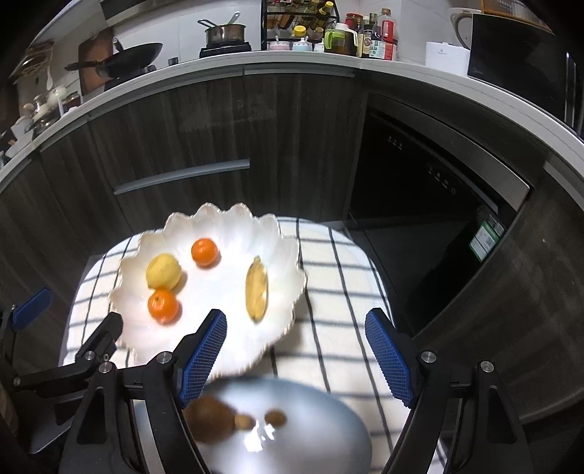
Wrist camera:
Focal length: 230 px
Can you estimate how wide the small banana actually is?
Roughly 3.1 cm.
Which one is more in the foreground, the lemon or the brown kiwi?
Pretty sure it's the brown kiwi.
Camera-wise, the pale blue plate at pixel 321,412 or the white scalloped plate at pixel 153,339, which is closer?
That would be the pale blue plate.
Give me the range from the camera to the small banana.
Looks like 29.9 cm.
